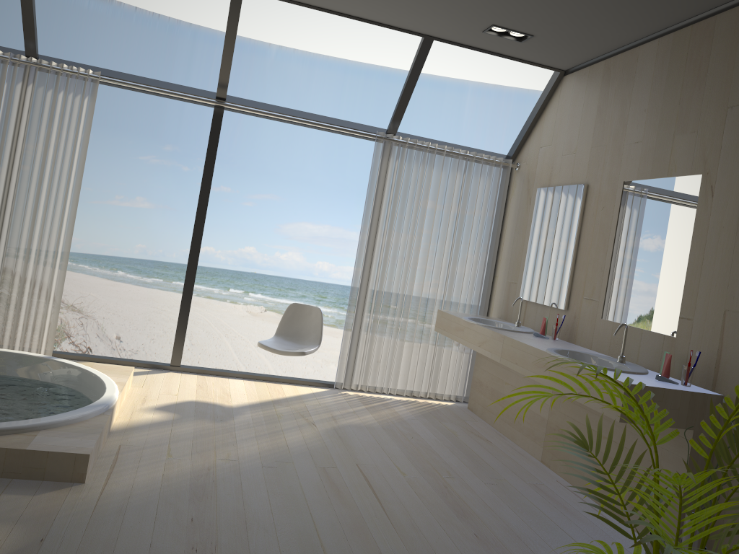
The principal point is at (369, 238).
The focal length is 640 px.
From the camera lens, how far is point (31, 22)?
438 centimetres

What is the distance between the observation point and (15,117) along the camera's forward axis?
4.49m

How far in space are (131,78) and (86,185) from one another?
10.1 meters

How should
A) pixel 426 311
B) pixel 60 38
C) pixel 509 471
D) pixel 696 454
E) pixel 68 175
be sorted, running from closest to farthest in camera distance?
pixel 696 454
pixel 509 471
pixel 68 175
pixel 426 311
pixel 60 38

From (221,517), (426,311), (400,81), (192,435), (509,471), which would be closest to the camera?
(221,517)

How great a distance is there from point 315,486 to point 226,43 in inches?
121

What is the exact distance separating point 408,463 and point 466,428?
109cm

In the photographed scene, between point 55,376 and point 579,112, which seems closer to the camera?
point 55,376

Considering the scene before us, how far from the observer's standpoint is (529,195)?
5123 millimetres

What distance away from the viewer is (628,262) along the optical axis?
3803 mm

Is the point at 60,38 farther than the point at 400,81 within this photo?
No

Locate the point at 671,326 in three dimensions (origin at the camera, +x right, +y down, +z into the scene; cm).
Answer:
(159, 46, 337)

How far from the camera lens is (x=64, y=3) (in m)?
13.3

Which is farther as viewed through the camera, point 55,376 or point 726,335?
point 55,376

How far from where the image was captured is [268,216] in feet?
49.8

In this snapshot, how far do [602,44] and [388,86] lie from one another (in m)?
11.5

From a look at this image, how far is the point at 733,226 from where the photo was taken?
308cm

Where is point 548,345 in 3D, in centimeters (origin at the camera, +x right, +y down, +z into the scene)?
(107, 64, 383)

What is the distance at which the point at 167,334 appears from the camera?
48.2 feet

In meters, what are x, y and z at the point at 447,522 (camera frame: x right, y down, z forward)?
(0.36, 1.30, 2.92)

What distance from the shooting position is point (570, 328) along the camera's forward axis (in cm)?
426

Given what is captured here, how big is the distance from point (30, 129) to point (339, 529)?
3509 millimetres

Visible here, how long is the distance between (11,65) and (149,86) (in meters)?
0.92
